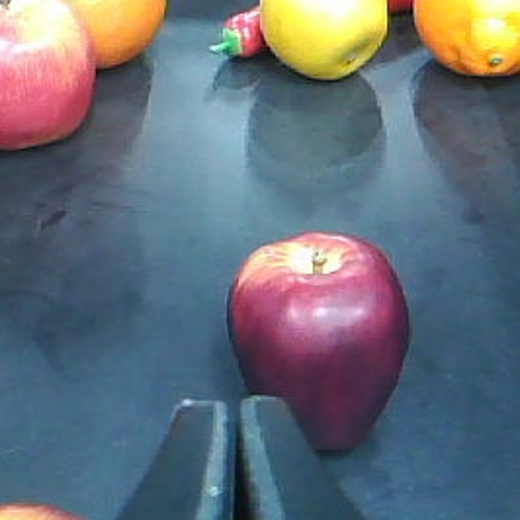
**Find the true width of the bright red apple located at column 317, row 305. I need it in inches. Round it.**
3

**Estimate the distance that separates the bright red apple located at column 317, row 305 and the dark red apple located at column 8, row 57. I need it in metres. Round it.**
0.26

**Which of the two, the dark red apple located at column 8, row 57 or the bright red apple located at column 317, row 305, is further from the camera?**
dark red apple

